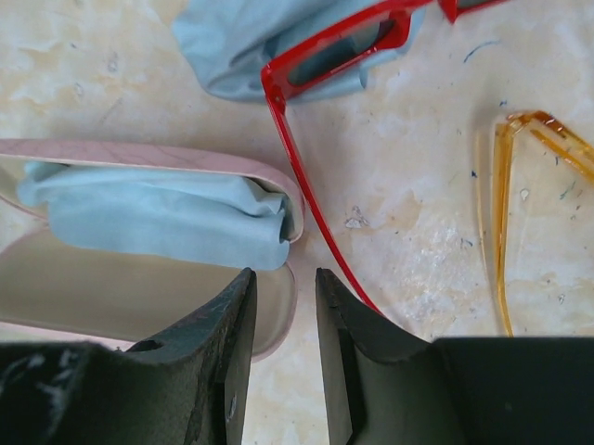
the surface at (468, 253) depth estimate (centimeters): 18.4
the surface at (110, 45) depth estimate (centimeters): 19.3
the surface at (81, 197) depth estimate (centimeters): 18.9
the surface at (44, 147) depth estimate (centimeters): 15.2
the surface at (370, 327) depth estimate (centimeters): 8.5
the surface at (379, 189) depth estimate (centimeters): 18.5
